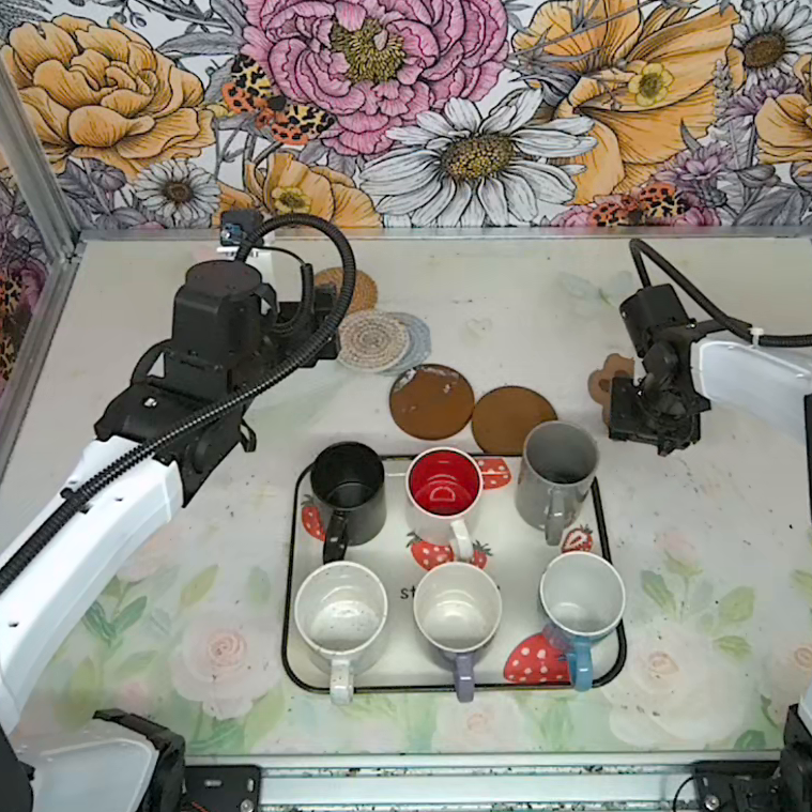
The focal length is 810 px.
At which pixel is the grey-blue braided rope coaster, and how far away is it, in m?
(419, 331), 1.122 m
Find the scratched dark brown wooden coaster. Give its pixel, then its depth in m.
(432, 401), 1.041 m
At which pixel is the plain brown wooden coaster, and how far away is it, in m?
(503, 417), 1.032 m
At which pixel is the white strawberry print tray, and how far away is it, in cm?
(464, 576), 81.0 cm
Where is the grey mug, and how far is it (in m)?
(558, 460), 0.887 m
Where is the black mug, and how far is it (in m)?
(349, 481), 0.949 m
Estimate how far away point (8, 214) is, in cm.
113.6
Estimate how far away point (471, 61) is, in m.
1.066
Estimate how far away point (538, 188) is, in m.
1.233
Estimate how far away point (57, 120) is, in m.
1.130
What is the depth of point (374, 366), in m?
1.077
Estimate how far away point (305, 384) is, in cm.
106.4
